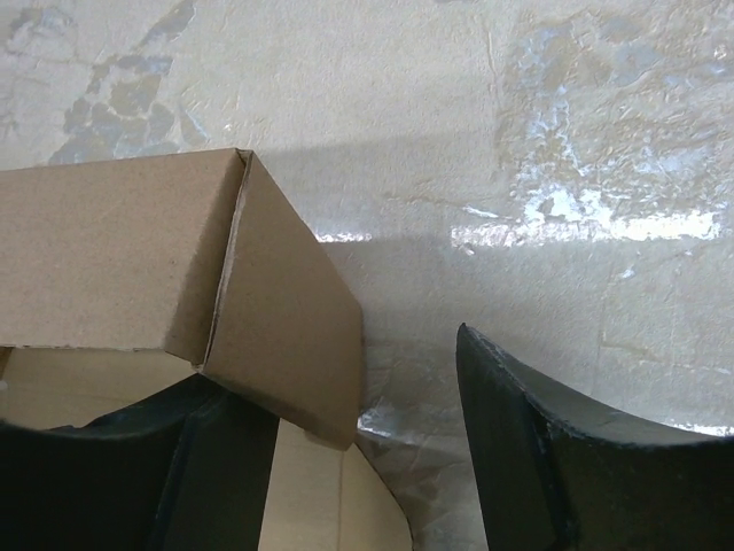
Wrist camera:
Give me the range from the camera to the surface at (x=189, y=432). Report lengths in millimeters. 71 mm
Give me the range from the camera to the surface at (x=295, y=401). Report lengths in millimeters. 115 mm
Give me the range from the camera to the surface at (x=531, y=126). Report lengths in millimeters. 164 mm
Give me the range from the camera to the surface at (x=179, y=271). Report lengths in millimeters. 79 mm
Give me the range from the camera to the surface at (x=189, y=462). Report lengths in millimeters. 70 mm
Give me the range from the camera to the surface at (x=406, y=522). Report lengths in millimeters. 172 mm
